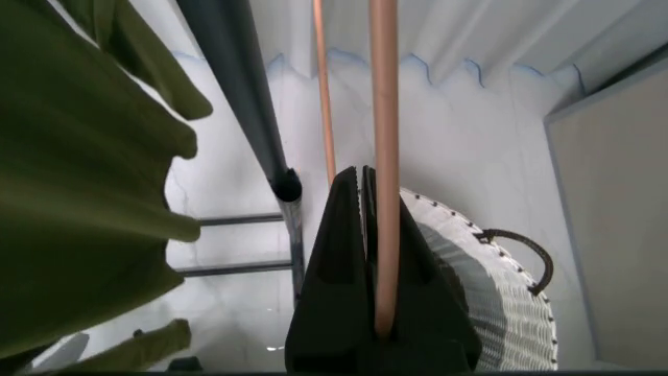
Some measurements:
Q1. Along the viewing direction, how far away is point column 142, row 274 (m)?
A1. The camera is 0.47 metres from point column 142, row 274.

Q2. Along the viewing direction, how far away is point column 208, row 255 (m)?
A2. The camera is 1.00 metres from point column 208, row 255.

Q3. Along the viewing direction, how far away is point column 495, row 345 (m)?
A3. The camera is 0.76 metres from point column 495, row 345.

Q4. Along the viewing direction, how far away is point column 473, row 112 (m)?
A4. The camera is 1.20 metres from point column 473, row 112.

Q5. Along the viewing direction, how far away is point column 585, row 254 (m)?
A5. The camera is 1.06 metres from point column 585, row 254.

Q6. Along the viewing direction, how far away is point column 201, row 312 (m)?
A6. The camera is 0.97 metres from point column 201, row 312.

